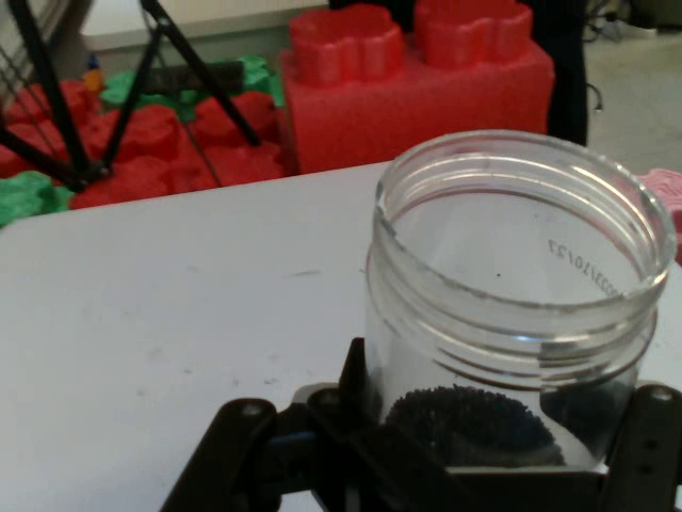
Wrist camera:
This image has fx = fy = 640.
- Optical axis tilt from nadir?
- Approximately 52 degrees.
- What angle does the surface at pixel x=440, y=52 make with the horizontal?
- Approximately 80 degrees.
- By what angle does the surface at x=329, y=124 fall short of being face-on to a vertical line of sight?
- Approximately 88 degrees.
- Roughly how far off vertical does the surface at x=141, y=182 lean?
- Approximately 76 degrees.
